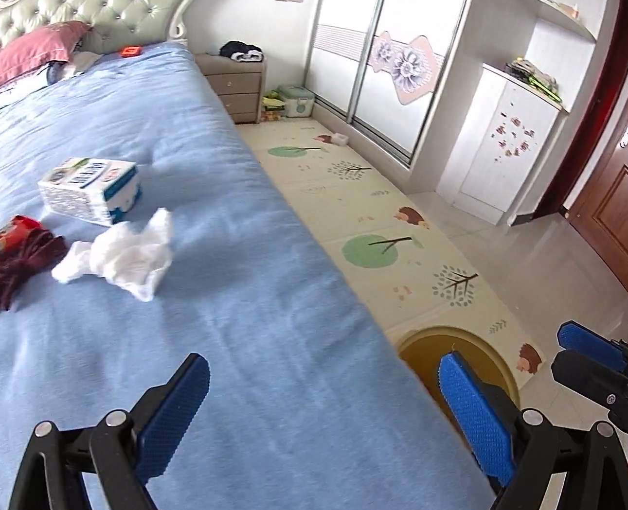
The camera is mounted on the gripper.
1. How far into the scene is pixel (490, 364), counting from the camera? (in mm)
Approx. 480 mm.
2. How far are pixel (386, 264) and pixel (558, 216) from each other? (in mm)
Approx. 1874 mm.
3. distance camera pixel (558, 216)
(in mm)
Approx. 1764 mm.
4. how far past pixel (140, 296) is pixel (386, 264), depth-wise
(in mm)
Approx. 827 mm.
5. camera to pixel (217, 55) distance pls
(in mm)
Approx. 1414 mm.
